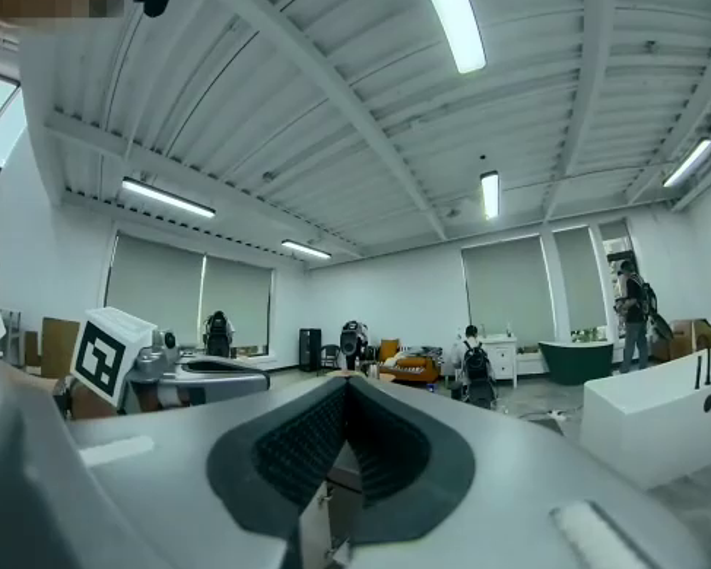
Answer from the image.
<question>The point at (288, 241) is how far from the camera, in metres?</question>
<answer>I'd say 3.644 metres.</answer>
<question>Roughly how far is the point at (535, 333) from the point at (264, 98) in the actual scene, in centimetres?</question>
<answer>Roughly 517.7 centimetres in a straight line.</answer>
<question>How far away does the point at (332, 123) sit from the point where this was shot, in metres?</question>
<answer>Estimated at 1.711 metres.</answer>
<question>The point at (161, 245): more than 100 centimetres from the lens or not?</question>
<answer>Yes.</answer>
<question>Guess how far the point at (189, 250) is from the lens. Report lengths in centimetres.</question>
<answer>That's 381.1 centimetres.</answer>
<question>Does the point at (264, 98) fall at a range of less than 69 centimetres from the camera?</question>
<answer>No.</answer>
